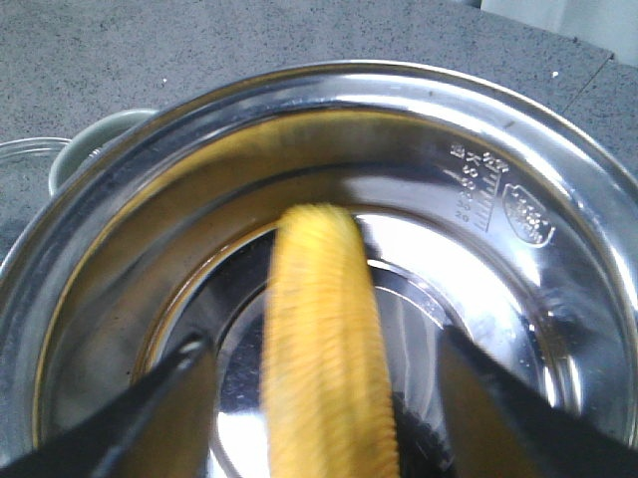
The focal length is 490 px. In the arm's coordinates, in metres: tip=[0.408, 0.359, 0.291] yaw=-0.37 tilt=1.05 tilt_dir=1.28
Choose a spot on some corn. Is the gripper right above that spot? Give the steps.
Corn: at (326, 400)
Where the gripper would land: (355, 439)
Gap right in the image ≈ -0.009 m
Gap up in the image ≈ 0.012 m
Image right, in the arm's axes = (cos(yaw), sin(yaw)) = (cos(-0.37), sin(-0.37)) = (0.932, -0.362)
Image up, in the arm's axes = (-sin(yaw), cos(yaw)) = (0.362, 0.932)
Move = gap right × image right + gap up × image up = -0.009 × (0.932, -0.362) + 0.012 × (0.362, 0.932) = (-0.004, 0.014) m
Target = tip + move = (0.408, 0.359) + (-0.004, 0.014) = (0.404, 0.373) m
Distance to move = √((-0.004)² + 0.014²) = 0.015 m
Lined up (within 0.02 m)? 0.015 < 0.02, so yes
